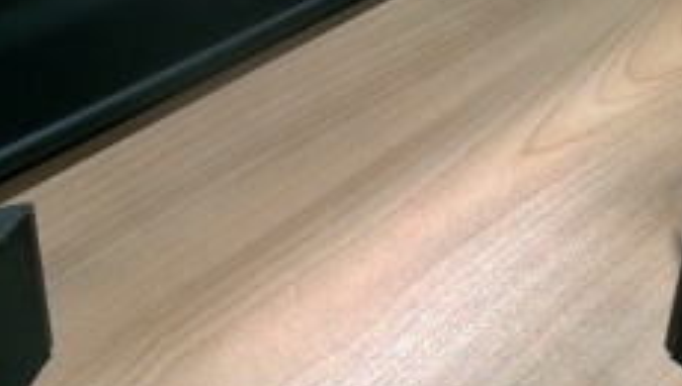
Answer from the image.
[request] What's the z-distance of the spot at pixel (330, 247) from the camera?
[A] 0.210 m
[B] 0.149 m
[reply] [B]
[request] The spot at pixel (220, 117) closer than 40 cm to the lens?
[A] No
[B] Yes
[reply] [B]
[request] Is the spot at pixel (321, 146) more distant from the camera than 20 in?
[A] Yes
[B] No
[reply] [B]
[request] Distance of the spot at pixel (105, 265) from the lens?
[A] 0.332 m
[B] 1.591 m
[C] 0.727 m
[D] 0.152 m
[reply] [D]
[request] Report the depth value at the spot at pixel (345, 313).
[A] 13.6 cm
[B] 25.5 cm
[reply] [A]
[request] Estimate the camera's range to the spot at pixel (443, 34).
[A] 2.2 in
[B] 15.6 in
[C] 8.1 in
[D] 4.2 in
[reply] [C]
